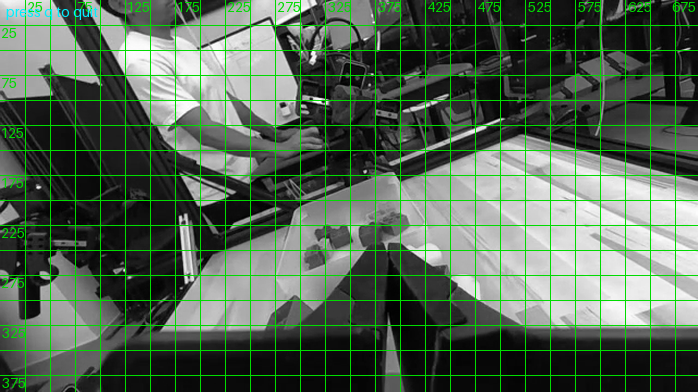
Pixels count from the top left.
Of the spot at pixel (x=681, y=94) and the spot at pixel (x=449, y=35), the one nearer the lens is the spot at pixel (x=681, y=94).
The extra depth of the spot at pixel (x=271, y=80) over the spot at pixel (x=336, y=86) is 2.65 metres.
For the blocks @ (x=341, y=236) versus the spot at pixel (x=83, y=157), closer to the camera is the blocks @ (x=341, y=236).
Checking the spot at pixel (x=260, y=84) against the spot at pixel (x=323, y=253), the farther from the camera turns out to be the spot at pixel (x=260, y=84).
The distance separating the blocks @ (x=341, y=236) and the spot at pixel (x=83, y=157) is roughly 3.00 metres.
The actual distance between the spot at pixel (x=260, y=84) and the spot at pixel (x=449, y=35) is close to 1.97 metres.
